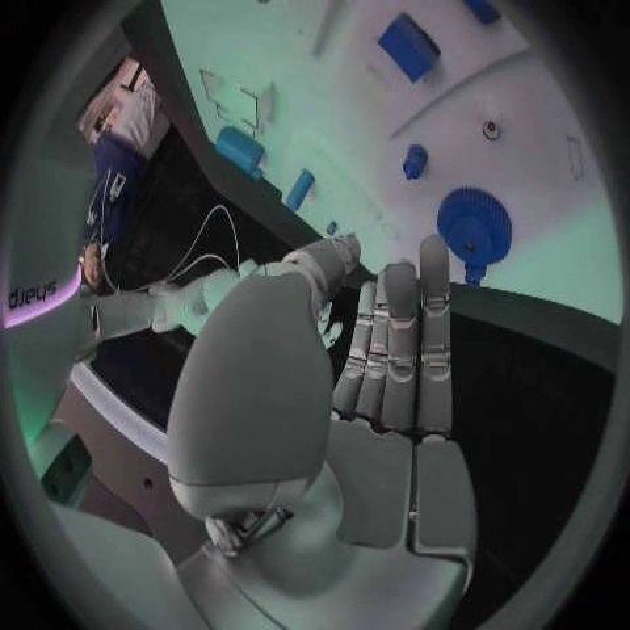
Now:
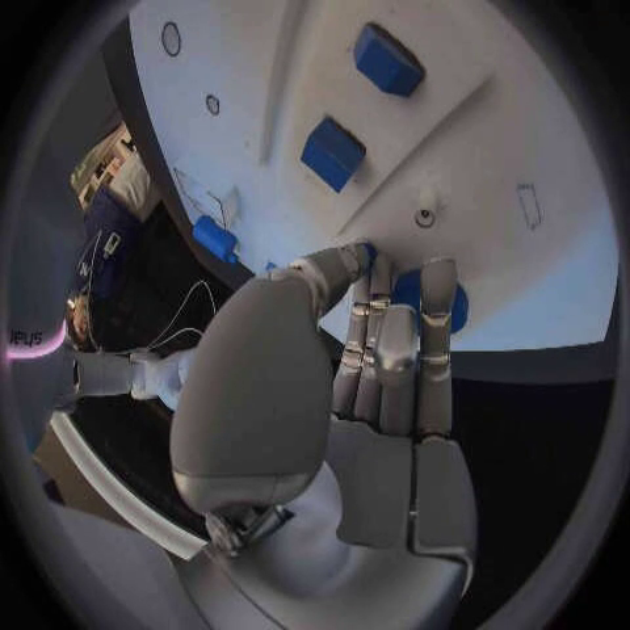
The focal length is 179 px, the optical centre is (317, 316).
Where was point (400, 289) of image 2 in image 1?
[451, 205]
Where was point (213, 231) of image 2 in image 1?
[238, 141]
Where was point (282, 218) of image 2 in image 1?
[328, 117]
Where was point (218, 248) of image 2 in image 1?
[243, 159]
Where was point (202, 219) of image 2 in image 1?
[225, 131]
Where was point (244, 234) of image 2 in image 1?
[275, 143]
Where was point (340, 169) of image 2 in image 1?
[418, 60]
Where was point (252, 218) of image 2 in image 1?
[290, 119]
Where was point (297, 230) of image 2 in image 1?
[344, 130]
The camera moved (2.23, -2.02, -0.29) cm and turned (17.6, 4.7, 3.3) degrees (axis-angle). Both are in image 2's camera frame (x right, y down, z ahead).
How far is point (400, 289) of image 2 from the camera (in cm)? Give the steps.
Match in image 1: (451, 205)
Lens distortion: too large to triangulate
Estimated depth ~ 12.0 cm
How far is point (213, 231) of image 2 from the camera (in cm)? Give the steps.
Match in image 1: (238, 141)
Lens distortion: too large to triangulate
Estimated depth ~ 20.8 cm
